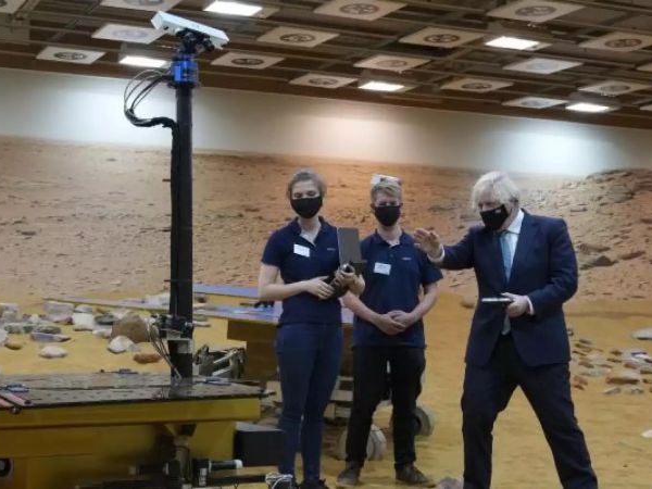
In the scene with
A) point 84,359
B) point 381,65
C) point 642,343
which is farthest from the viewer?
point 642,343

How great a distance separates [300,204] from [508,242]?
0.91 metres

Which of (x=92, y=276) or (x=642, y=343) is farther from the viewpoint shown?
(x=642, y=343)

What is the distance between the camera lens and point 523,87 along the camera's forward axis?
12.0m

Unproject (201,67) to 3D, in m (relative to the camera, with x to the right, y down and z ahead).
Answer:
(-1.31, -1.87, 10.79)

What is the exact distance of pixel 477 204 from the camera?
3951mm

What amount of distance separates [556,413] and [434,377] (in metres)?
5.87

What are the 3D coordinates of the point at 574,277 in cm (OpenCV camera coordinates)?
(90, 12, 380)

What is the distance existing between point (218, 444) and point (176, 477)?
24 cm

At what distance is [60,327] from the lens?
375 inches

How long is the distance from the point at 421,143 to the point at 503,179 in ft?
27.1

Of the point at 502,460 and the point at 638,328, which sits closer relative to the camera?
the point at 502,460

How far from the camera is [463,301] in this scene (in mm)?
12085

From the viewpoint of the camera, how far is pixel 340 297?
14.3 ft

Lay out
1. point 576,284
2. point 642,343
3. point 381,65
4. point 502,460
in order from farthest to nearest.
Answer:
point 642,343, point 381,65, point 502,460, point 576,284

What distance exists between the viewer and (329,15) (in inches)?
347

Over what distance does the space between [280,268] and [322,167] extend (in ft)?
23.6

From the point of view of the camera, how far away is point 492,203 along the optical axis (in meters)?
3.89

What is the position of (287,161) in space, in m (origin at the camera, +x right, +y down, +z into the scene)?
(-0.43, -0.92, 11.35)

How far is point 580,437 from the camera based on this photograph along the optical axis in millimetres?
3784

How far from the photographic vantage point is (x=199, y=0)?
27.5 ft

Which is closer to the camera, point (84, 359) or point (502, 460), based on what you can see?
point (502, 460)

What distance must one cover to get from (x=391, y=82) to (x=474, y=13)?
2.42 metres
